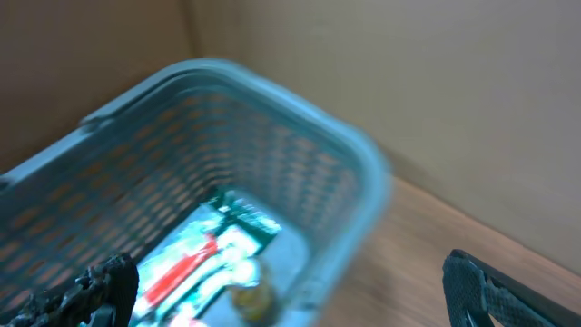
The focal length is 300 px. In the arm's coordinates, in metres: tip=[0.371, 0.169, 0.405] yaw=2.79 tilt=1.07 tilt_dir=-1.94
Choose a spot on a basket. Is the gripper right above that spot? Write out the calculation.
Basket: pixel (206, 130)
Where the gripper would land: below the picture
Gap right in the picture: about -0.111 m
Gap up in the picture: about 0.253 m
Picture right, in the arm's axes = (cos(yaw), sin(yaw)) = (cos(2.79), sin(2.79)) = (-0.939, 0.344)
Picture up, in the arm's axes = (-sin(yaw), cos(yaw)) = (-0.344, -0.939)
Move = gap right * picture right + gap up * picture up = -0.111 * (-0.939, 0.344) + 0.253 * (-0.344, -0.939) = (0.017, -0.276) m
Target = tip + move = (0.371, 0.169) + (0.017, -0.276) = (0.388, -0.107) m
Distance to move = sqrt(0.017^2 + (-0.276)^2) = 0.277 m
Lined up (within 0.02 m)? 0.277 >= 0.02, so no
